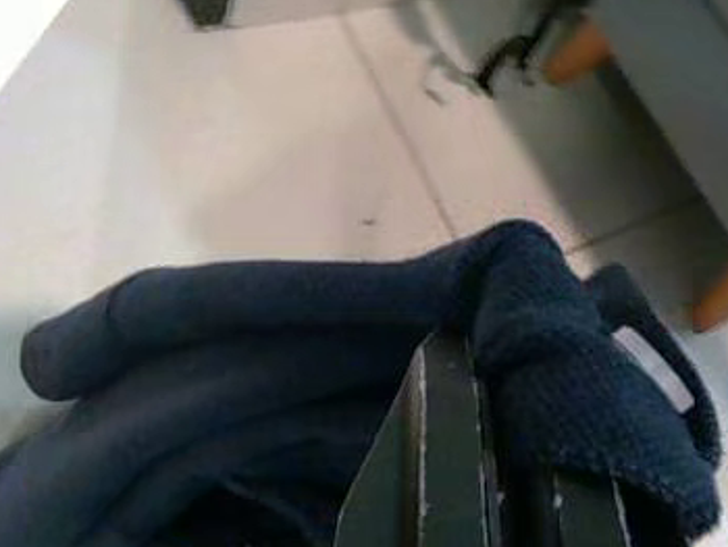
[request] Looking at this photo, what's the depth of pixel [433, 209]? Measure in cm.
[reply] 88.8 centimetres
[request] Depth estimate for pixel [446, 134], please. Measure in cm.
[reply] 92.6 centimetres
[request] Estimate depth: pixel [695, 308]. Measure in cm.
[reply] 99.0 centimetres
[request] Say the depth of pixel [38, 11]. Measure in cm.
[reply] 80.0 centimetres
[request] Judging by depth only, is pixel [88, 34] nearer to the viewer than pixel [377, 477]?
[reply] no
